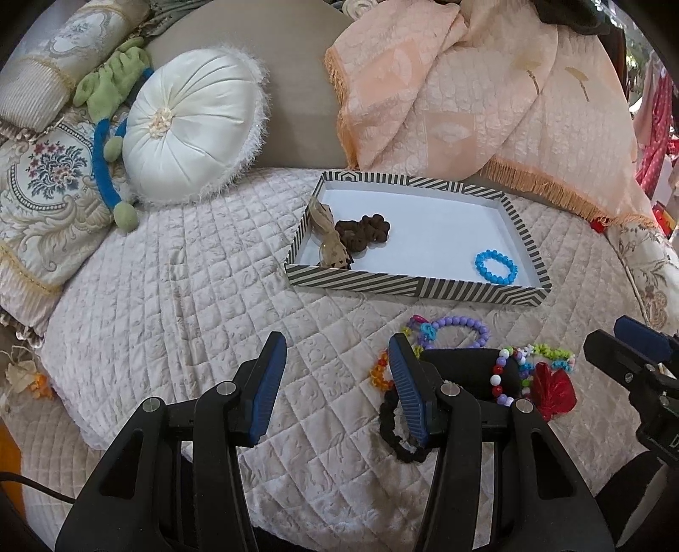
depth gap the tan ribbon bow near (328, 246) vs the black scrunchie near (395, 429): 11.5 cm
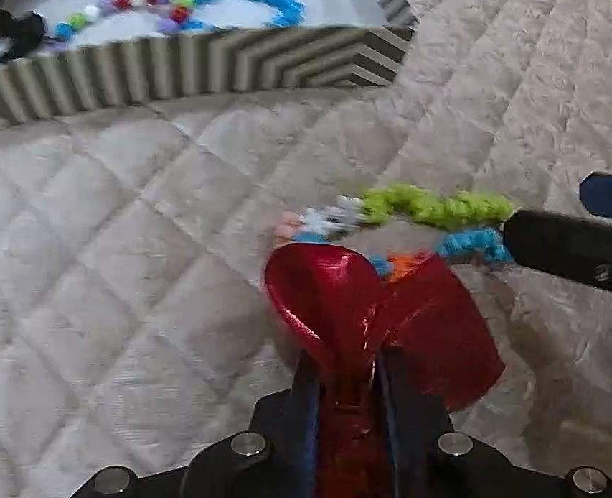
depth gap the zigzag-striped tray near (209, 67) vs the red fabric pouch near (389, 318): 4.2 cm
